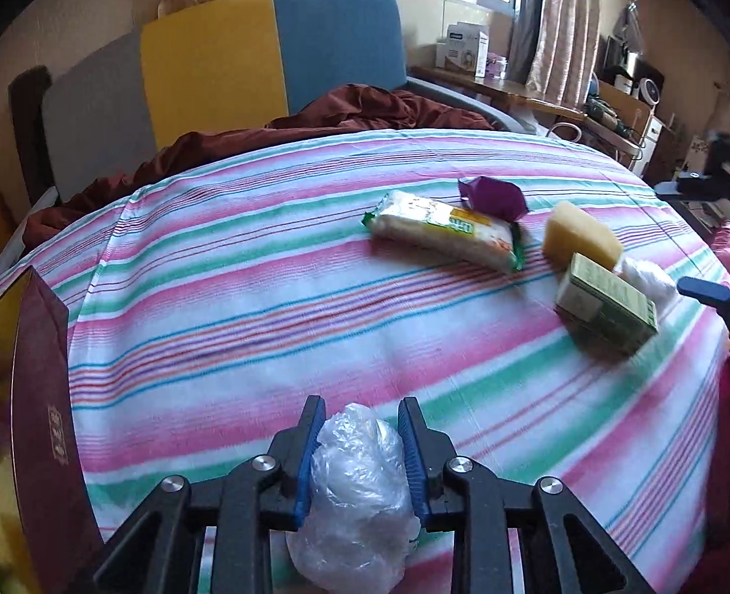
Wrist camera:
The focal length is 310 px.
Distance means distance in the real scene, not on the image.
Now find how far the spot at x=437, y=417 is from the spot at x=125, y=441. A rough figure will do. Write numbers in words. Fifteen centimetres.
How far away does the spot at x=426, y=293 sit from the point where this was shot? A rough figure will do. Write numbers in words. Seventeen centimetres.
Is it more than 13 centimetres from the camera to the spot at x=239, y=180? (yes/no) Yes.
Say which is nearer to the lens: the spot at x=125, y=441 or the spot at x=608, y=367. The spot at x=125, y=441.
Straight-line distance, the spot at x=284, y=240 to the spot at x=426, y=293? A rough figure will do. Write numbers in words. Ten centimetres.
